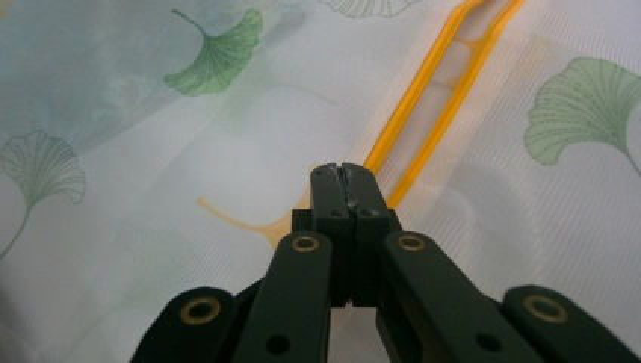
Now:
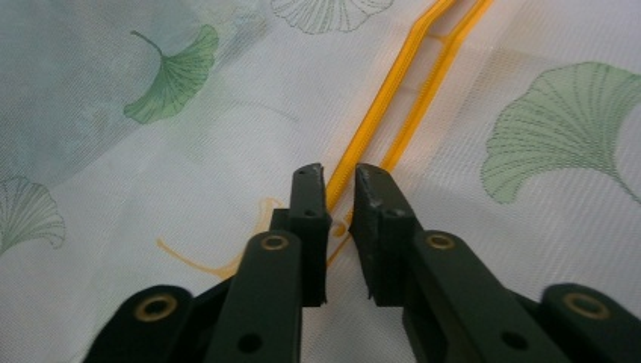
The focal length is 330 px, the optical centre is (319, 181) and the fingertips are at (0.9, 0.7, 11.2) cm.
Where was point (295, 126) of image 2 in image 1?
[333, 109]
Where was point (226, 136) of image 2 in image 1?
[267, 113]
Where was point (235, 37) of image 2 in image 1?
[278, 18]
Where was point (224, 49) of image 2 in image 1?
[268, 29]
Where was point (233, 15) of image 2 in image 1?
out of view
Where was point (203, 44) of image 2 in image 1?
[248, 26]
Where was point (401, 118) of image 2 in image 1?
[433, 110]
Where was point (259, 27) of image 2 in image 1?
[302, 10]
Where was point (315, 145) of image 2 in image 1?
[351, 129]
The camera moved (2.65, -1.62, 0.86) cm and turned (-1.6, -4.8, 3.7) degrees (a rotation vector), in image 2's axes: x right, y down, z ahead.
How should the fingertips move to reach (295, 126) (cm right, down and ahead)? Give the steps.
Same point in image 1: (333, 109)
Lens distortion: small
With the camera's turn undone = (333, 109) rotated by (1.6, 4.8, -3.7) degrees = (356, 97)
Shift in x = 356 - 295 = 61 px
Pixels from centre = 356 - 319 = 37 px
Depth = (focal length · move right - pixels from centre · move ahead) / shift = (330 · 2.65 - 37 · 0.86) / 61 = (874.5 - 31.82) / 61 = 842.68 / 61 = 13.8 cm
Right of the camera = (x - centre x) · depth / focal length = (295 - 319) · 13.8 / 330 = -1.0 cm
Down from the camera = (y - centre y) · depth / focal length = (126 - 181) · 13.8 / 330 = -2.3 cm
Offset = (right, down, depth) - fingertips = (-1.0, -2.3, 13.8) - (0.9, 0.7, 11.2) = (-1.9, -3.0, 2.6) cm
Between the fingers? no
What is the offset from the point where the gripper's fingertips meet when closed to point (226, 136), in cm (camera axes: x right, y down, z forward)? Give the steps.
Same point in image 1: (267, 113)
Lens distortion: small
With the camera's turn undone = (267, 113) rotated by (1.6, 4.8, -3.7) degrees = (290, 107)
Shift in x = 290 - 226 = 64 px
Pixels from centre = 290 - 319 = -29 px
Depth = (focal length · move right - pixels from centre · move ahead) / shift = (330 · 2.65 - (-29) · 0.86) / 64 = (874.5 - (-24.94)) / 64 = 899.44 / 64 = 14.1 cm
Right of the camera = (x - centre x) · depth / focal length = (226 - 319) · 14.1 / 330 = -4.0 cm
Down from the camera = (y - centre y) · depth / focal length = (136 - 181) · 14.1 / 330 = -1.9 cm
Offset = (right, down, depth) - fingertips = (-4.0, -1.9, 14.1) - (0.9, 0.7, 11.2) = (-4.9, -2.6, 2.9) cm
Between the fingers? no
